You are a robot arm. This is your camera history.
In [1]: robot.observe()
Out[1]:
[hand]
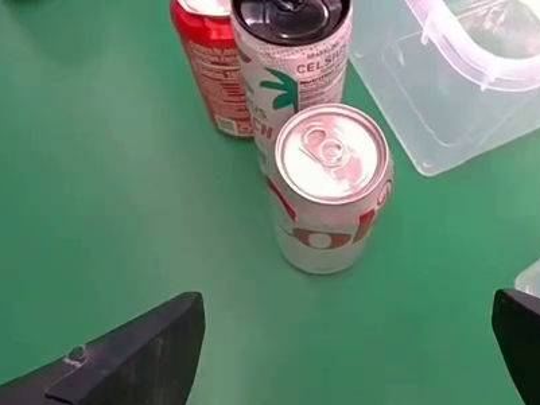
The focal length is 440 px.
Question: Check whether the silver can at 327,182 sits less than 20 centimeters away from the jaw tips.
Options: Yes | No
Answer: Yes

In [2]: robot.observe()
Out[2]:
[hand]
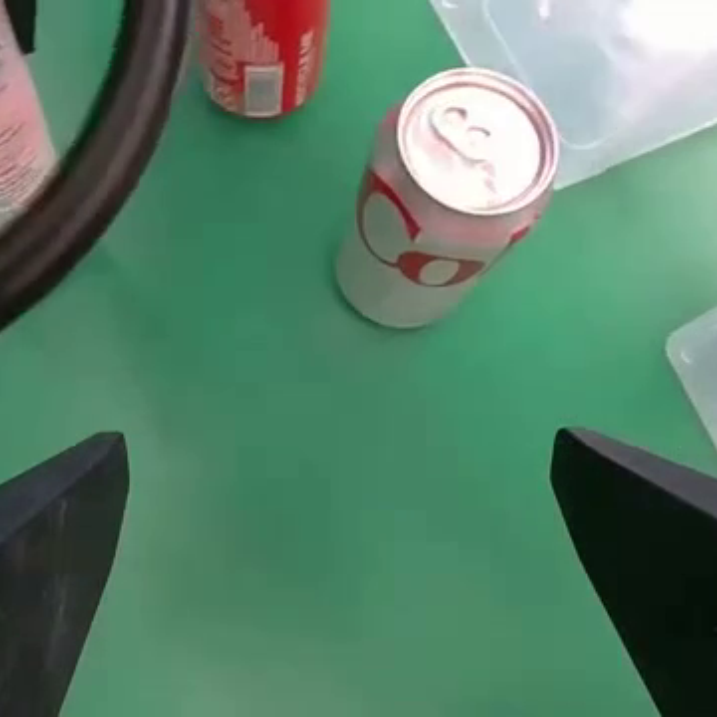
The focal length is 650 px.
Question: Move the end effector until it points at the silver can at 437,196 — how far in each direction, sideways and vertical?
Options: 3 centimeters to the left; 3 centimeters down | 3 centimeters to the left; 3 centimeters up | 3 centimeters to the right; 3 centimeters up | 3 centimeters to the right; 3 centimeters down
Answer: 3 centimeters to the right; 3 centimeters up

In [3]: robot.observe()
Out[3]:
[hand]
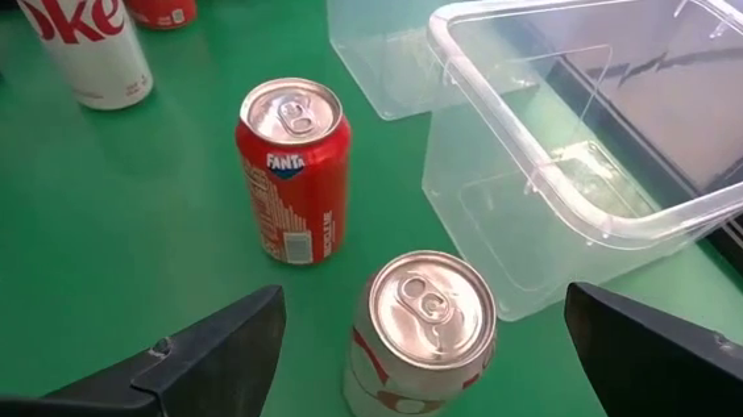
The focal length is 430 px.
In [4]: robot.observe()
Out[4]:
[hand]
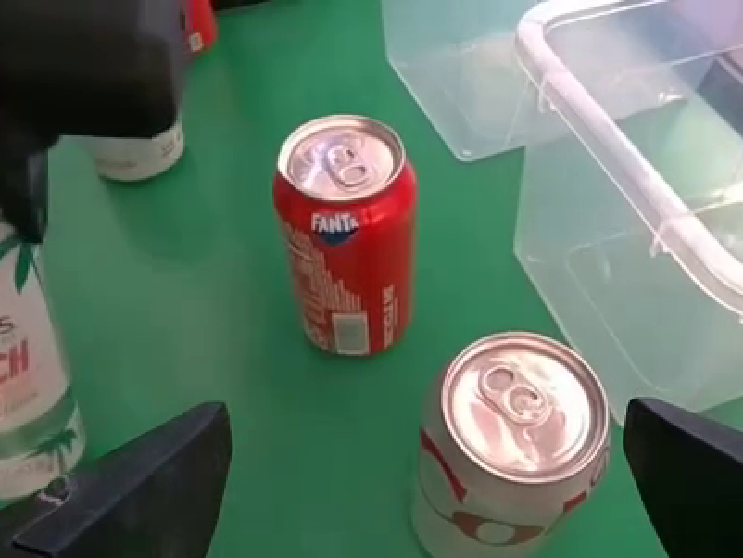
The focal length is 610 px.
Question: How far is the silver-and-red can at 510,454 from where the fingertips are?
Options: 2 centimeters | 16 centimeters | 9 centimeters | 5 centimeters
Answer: 9 centimeters

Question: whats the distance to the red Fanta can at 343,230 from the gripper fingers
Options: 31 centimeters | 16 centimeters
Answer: 16 centimeters

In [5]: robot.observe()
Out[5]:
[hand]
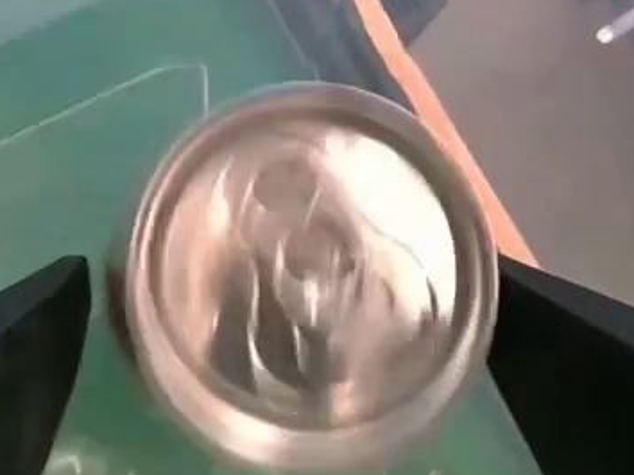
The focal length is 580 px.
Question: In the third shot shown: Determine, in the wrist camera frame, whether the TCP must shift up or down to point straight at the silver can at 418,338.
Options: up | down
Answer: down

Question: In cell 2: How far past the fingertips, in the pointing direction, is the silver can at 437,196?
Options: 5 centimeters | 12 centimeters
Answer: 12 centimeters

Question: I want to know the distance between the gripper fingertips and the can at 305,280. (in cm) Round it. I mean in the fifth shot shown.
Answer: 1 centimeter

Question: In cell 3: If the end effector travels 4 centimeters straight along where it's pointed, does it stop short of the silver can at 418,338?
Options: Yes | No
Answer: Yes

